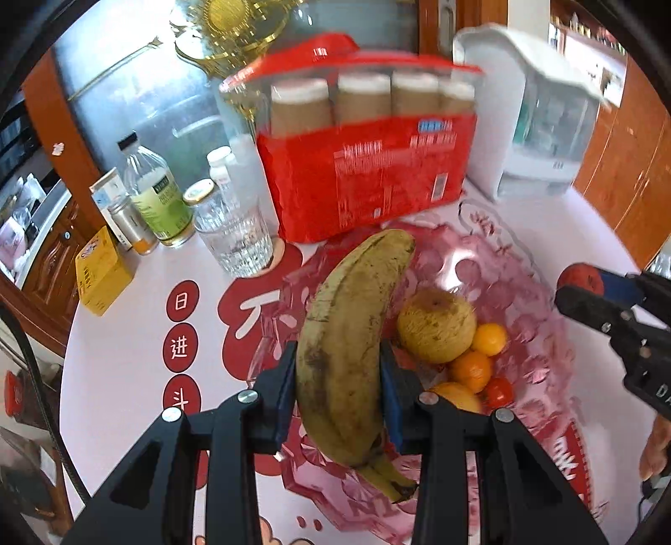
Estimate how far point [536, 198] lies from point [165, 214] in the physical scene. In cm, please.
about 64.5 cm
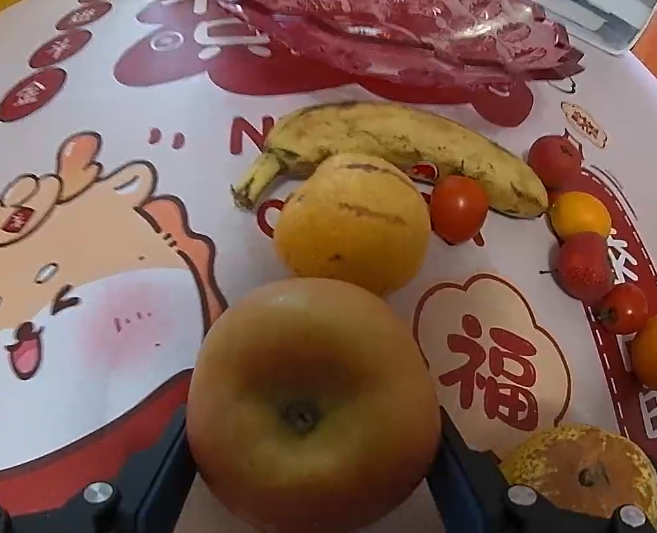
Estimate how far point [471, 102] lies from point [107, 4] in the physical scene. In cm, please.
about 34.3 cm
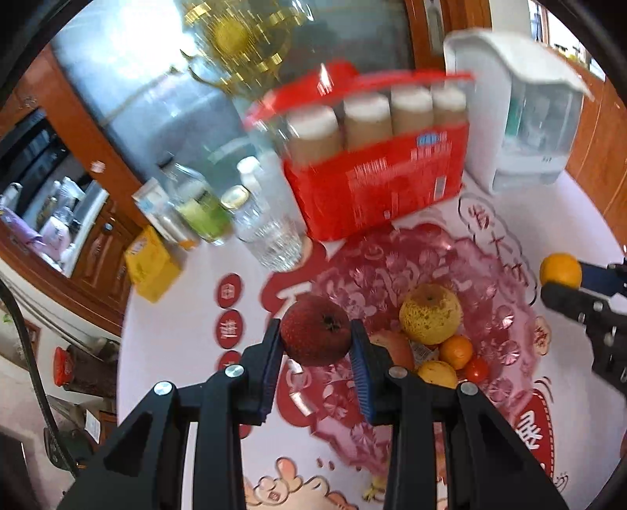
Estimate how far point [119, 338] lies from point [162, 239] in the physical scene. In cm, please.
about 100.3 cm
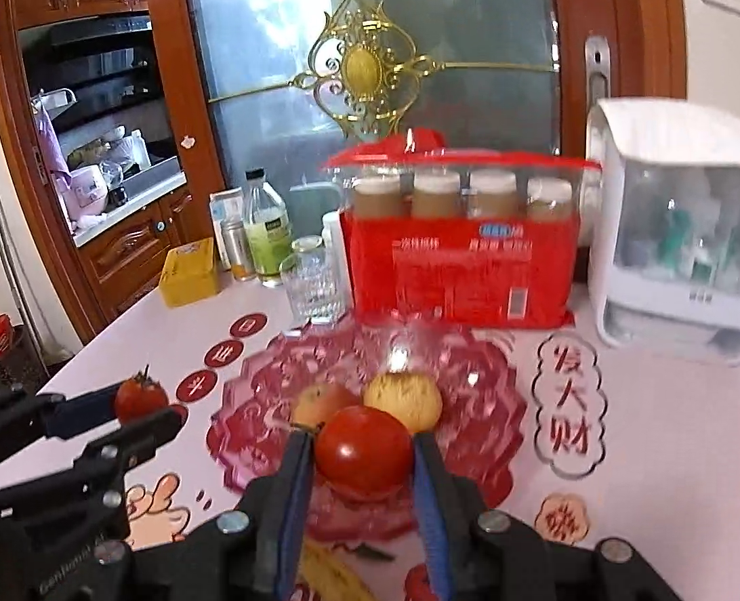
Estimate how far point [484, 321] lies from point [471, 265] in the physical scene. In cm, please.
about 8.3 cm
